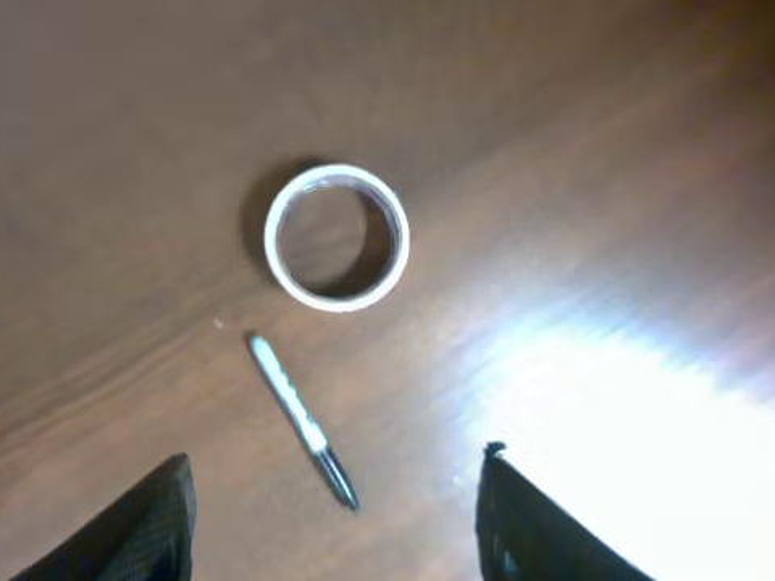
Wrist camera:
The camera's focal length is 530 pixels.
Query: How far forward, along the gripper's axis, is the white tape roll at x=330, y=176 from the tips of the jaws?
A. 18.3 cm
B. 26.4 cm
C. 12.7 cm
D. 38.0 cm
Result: B.
